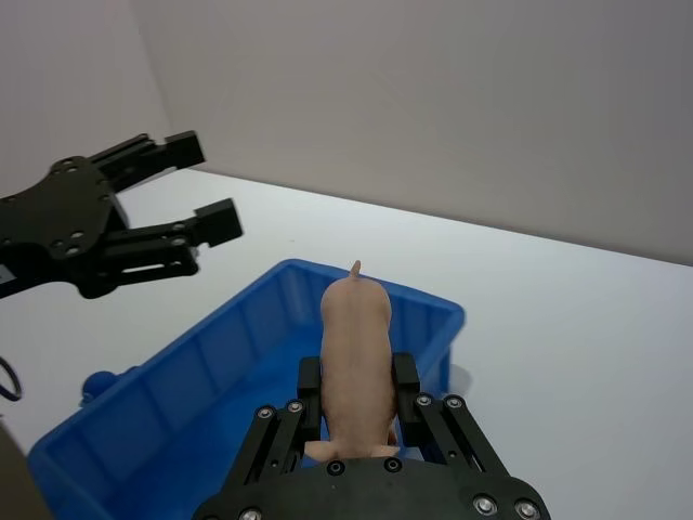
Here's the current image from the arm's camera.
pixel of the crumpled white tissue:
not visible
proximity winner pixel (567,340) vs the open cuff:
open cuff not visible
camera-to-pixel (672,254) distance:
44.1cm
